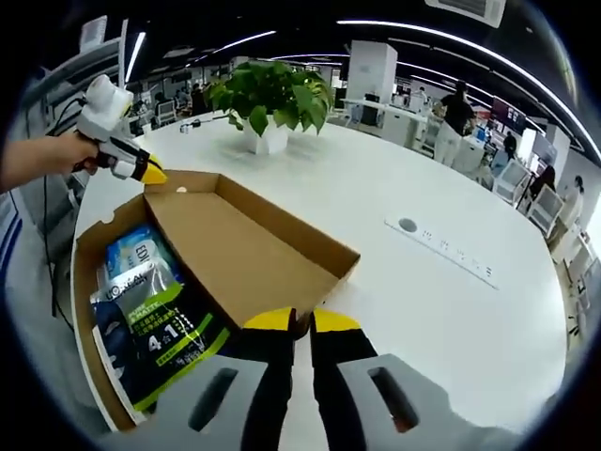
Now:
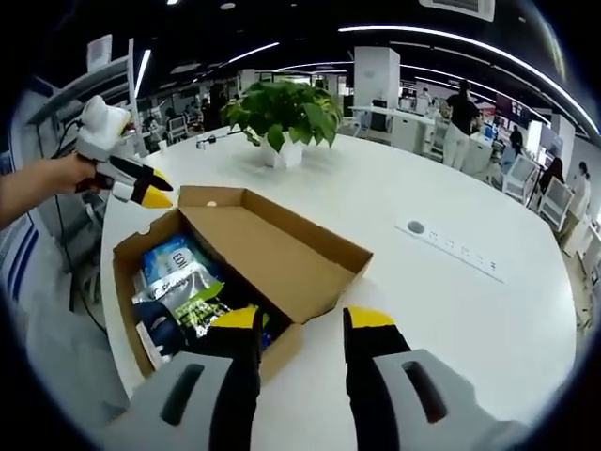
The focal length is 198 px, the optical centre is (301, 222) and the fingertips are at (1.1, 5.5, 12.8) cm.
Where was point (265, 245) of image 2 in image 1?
[233, 240]
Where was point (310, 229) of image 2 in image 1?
[289, 223]
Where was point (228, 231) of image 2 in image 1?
[193, 222]
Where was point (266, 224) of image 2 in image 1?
[239, 214]
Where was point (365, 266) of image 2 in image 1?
[351, 269]
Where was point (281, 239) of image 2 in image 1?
[255, 232]
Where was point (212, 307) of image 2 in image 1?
[168, 314]
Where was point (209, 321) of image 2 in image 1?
[163, 331]
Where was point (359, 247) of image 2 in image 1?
[345, 247]
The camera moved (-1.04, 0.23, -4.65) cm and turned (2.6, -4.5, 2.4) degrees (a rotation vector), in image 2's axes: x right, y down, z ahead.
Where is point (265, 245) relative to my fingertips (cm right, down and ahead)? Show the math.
Same point in image 1: (233, 240)
Lens distortion: too large to triangulate
Depth ~ 28.3 cm
Right of the camera ~ -5.3 cm
Down from the camera ~ 3.4 cm
Offset = (right, down, depth) - fingertips = (-5.3, 3.4, 28.3) - (1.1, 5.5, 12.8) = (-6.4, -2.1, 15.5) cm
Between the fingers? no
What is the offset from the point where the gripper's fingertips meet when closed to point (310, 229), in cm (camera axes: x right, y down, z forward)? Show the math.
Same point in image 1: (289, 223)
Lens distortion: small
Corrected for the turn = (289, 223) rotated by (-2.6, 4.5, -2.4) degrees = (305, 232)
Parallax in x = 305 - 310 = -5 px, too small to triangulate
Depth ~ 32.1 cm
Right of the camera = (x - centre x) * depth / focal length = (310 - 301) * 32.1 / 198 = 1.5 cm
Down from the camera = (y - centre y) * depth / focal length = (229 - 222) * 32.1 / 198 = 1.1 cm
Offset = (right, down, depth) - fingertips = (1.5, 1.1, 32.1) - (1.1, 5.5, 12.8) = (0.4, -4.4, 19.3) cm
Between the fingers? no
